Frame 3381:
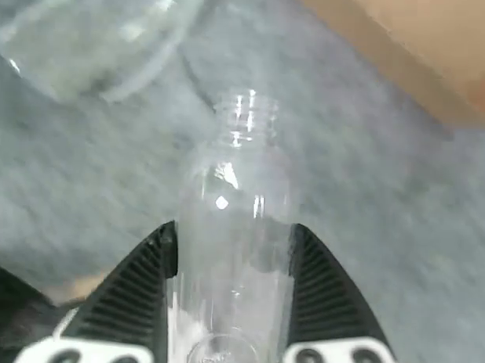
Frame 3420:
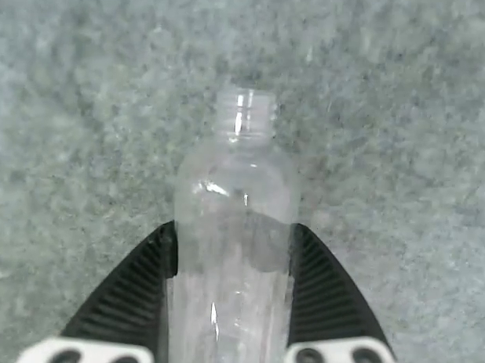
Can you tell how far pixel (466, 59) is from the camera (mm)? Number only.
135
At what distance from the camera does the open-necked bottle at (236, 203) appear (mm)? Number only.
134
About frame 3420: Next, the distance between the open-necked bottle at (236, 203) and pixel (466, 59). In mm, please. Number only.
105
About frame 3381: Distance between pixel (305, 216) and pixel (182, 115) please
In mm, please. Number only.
100
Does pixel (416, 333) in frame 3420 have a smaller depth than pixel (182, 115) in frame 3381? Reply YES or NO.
YES.
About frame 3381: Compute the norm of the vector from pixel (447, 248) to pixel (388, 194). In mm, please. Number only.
59
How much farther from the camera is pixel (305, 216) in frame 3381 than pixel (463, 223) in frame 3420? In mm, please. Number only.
69
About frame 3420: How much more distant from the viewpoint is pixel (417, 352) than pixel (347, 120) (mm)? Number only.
43
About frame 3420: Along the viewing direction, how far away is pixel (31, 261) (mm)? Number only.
146
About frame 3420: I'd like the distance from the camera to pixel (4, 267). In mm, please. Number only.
145
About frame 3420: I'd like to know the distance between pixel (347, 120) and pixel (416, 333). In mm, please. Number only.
117
